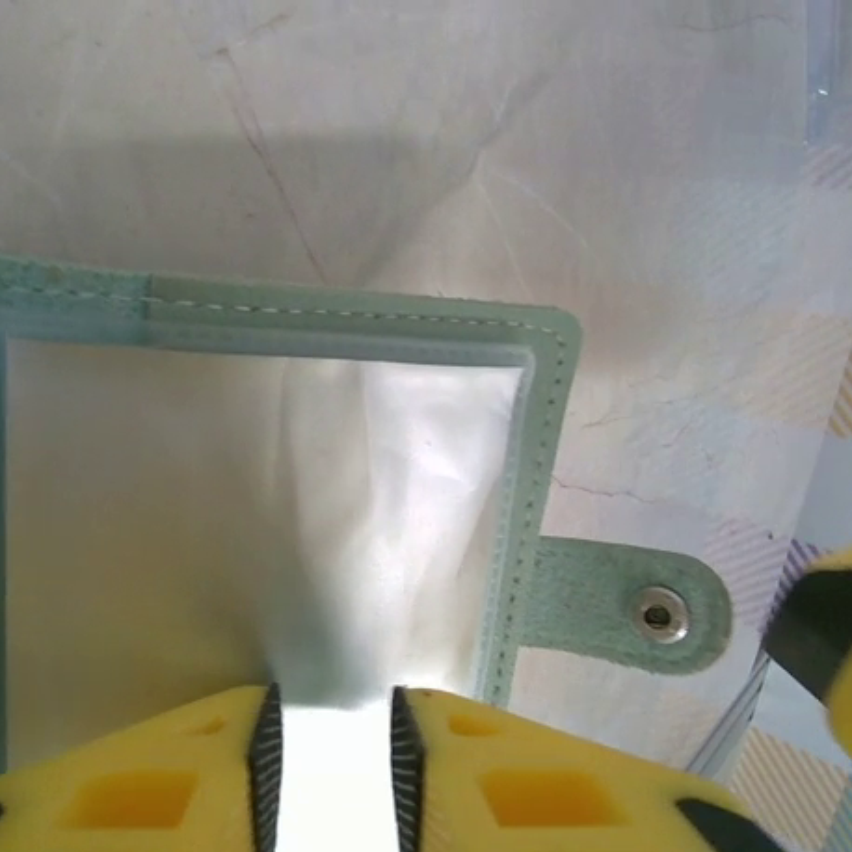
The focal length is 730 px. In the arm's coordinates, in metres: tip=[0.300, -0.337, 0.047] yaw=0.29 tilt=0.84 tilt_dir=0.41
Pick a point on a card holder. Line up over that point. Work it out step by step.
Card holder: at (268, 503)
Going straight down, the gripper lands at: (302, 703)
Offset right in the image ≈ -0.001 m
Offset up in the image ≈ 0.028 m
Image right, in the arm's axes = (cos(yaw), sin(yaw)) = (cos(0.29), sin(0.29)) = (0.958, 0.286)
Image up, in the arm's axes = (-sin(yaw), cos(yaw)) = (-0.286, 0.958)
Move = offset right × image right + offset up × image up = -0.001 × (0.958, 0.286) + 0.028 × (-0.286, 0.958) = (-0.009, 0.027) m
New position = tip + move = (0.300, -0.337) + (-0.009, 0.027) = (0.291, -0.310) m
Distance to move = √((-0.009)² + 0.027²) = 0.028 m
Lined up to begin with (within 0.02 m)? 0.028 ≥ 0.02, so no
